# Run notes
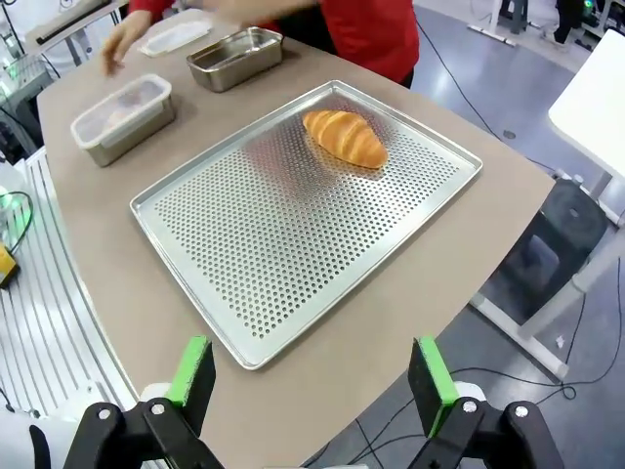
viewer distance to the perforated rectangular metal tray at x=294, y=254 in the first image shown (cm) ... 40.3
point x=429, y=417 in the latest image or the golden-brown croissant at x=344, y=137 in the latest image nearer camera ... point x=429, y=417 in the latest image
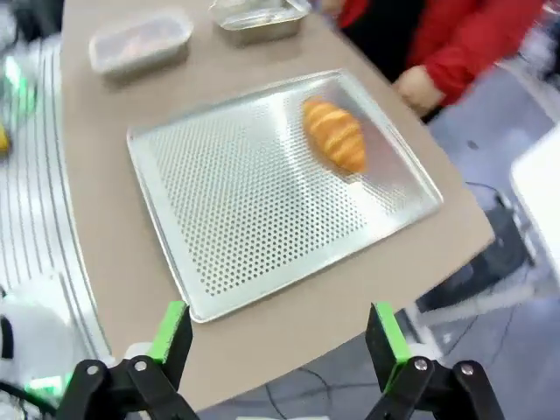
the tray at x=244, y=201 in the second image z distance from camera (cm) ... 42.6
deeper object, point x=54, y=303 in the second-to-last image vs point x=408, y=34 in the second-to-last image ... point x=408, y=34 in the second-to-last image
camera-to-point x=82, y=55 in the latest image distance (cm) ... 52.1
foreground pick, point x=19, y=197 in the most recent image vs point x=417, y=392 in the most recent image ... point x=417, y=392 in the most recent image
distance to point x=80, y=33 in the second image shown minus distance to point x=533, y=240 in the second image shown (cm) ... -94.9
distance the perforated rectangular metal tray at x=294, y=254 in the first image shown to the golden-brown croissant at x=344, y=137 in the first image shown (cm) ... 17.2
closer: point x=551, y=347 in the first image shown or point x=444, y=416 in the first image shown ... point x=444, y=416 in the first image shown
